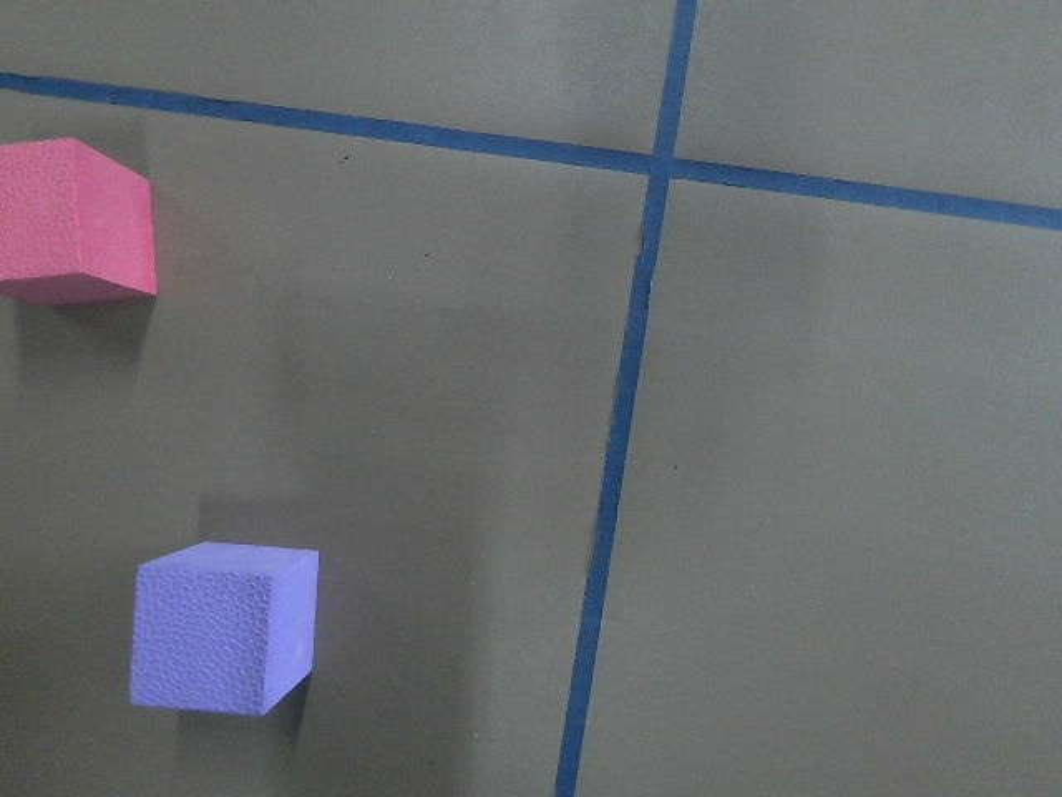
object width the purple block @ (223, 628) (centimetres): 8.3
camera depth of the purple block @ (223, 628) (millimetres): 329
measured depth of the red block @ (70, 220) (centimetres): 34.0
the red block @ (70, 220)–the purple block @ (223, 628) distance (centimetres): 19.2
